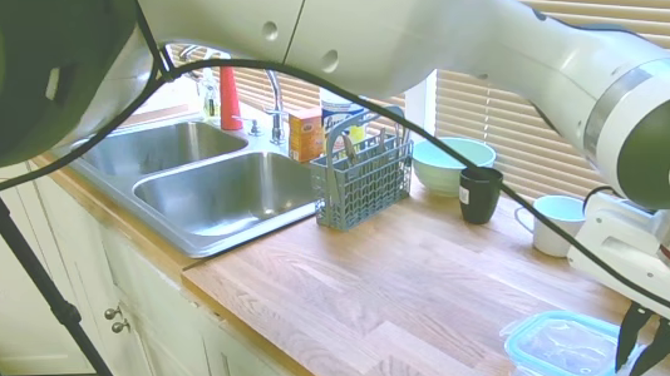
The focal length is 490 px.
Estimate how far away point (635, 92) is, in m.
0.31
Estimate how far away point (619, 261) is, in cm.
45.8
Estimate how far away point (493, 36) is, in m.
0.35
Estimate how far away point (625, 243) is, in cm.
45.0
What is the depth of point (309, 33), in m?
0.23
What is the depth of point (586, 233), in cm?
47.2
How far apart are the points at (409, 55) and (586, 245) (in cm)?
31.2
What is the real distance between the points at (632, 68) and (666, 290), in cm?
21.0
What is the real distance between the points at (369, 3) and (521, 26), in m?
0.18
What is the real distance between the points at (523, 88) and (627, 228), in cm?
16.3
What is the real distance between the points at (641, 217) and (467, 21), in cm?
24.6
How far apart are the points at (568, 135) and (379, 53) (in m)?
0.21
